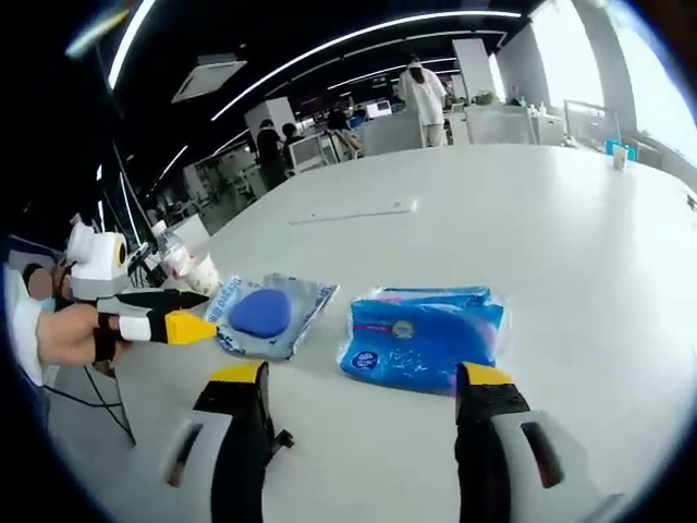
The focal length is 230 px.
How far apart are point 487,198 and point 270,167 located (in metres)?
3.64

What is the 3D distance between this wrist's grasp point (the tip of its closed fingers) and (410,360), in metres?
0.06

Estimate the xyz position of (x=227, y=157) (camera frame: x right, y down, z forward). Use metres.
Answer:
(-3.058, -2.508, 4.297)

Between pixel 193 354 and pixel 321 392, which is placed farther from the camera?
pixel 193 354

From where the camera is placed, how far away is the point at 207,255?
0.32 meters

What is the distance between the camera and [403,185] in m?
0.51

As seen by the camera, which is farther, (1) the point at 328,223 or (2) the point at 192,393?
(1) the point at 328,223

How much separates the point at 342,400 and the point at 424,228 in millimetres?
265

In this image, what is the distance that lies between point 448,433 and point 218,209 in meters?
5.30

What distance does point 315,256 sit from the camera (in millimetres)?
367

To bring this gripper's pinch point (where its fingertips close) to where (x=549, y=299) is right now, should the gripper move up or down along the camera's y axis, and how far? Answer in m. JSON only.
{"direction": "up", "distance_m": 0.021}

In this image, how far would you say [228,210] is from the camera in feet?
13.89

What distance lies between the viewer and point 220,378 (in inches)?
3.26

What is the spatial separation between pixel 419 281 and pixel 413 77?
2467mm

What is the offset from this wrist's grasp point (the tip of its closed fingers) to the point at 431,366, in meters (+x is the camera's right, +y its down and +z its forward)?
(0.046, 0.023, 0.030)

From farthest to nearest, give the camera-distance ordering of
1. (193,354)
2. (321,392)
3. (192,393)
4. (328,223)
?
(328,223) → (193,354) → (192,393) → (321,392)

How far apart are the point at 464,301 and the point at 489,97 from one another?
356.7cm

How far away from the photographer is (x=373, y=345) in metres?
0.19

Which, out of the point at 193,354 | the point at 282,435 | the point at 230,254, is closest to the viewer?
the point at 282,435

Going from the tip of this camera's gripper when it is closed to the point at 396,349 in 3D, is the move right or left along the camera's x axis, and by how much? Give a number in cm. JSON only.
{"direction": "right", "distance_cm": 2.1}

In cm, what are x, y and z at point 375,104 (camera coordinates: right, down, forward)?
(24.2, -227.0, 265.9)

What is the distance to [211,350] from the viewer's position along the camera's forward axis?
0.25 meters

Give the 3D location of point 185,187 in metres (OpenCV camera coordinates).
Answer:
(-3.929, -1.752, 3.923)

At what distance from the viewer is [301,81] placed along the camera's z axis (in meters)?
3.93

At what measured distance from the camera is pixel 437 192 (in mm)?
435

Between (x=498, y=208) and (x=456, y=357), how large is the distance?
0.28 metres

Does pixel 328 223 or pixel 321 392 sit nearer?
pixel 321 392
